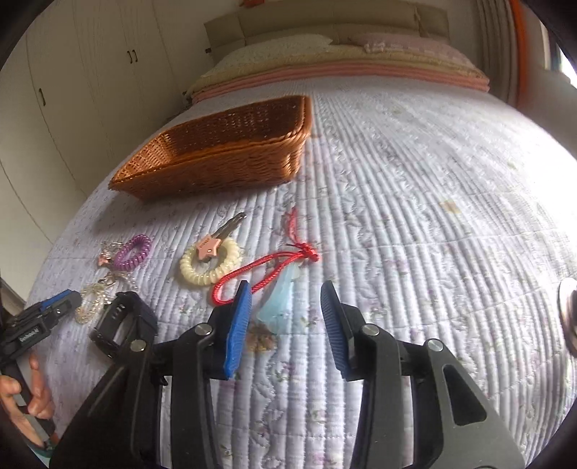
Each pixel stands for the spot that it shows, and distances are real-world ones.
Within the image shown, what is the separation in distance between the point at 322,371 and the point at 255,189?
0.651ft

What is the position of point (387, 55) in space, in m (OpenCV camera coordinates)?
(0.490, -0.879, 0.743)

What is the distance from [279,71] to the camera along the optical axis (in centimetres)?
88.8

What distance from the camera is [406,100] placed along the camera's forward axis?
17.68 inches

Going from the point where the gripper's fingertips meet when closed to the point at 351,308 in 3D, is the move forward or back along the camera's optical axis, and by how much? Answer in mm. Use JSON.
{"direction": "back", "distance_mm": 37}

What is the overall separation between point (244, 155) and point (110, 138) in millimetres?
1499

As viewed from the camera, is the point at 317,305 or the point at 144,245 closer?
the point at 317,305

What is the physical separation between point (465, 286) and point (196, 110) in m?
1.00

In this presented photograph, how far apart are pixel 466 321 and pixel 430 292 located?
3.6 centimetres

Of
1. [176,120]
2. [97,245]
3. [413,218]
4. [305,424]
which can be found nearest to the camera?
[305,424]

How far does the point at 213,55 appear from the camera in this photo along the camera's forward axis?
4.111 feet

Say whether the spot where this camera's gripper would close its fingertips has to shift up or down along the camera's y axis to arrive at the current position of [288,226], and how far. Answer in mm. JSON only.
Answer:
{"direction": "up", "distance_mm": 43}

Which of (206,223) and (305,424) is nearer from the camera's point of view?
(305,424)

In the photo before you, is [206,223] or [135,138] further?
[135,138]

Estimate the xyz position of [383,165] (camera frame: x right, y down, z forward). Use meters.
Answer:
(0.114, -0.081, 0.238)

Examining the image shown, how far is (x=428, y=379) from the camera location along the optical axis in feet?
0.17

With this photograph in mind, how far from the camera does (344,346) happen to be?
0.07 metres

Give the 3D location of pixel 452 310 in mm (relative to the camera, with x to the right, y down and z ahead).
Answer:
(112, 52, 114)

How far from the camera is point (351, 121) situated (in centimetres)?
35.2

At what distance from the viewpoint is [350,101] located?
460mm

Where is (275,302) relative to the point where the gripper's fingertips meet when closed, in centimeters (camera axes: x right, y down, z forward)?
(-0.9, 1.0, 2.0)

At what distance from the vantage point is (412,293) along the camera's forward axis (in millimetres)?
131

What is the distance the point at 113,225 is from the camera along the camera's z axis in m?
0.27

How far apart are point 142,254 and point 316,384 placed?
7.98 inches

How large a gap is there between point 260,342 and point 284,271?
5.6cm

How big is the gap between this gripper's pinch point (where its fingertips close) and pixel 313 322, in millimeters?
25

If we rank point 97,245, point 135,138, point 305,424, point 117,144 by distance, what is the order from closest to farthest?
point 305,424, point 97,245, point 117,144, point 135,138
